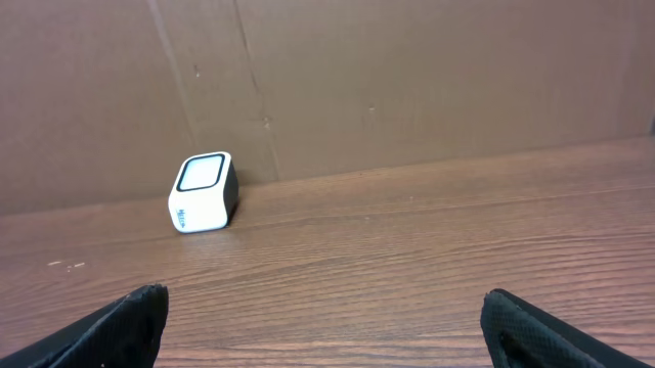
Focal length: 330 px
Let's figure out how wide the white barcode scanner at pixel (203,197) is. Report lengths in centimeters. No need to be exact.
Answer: Just about 11cm.
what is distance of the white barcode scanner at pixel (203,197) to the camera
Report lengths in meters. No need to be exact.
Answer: Roughly 0.50m.
